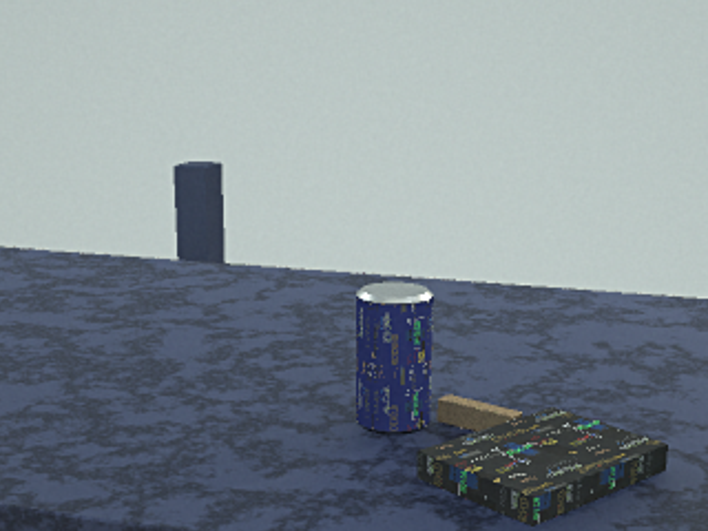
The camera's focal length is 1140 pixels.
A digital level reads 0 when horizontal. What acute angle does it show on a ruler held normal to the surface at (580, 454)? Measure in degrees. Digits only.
90
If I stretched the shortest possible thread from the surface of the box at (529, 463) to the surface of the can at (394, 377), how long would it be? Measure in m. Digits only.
0.07
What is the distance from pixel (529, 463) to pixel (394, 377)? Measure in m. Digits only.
0.16
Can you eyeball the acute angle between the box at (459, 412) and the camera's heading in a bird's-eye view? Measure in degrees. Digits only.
51
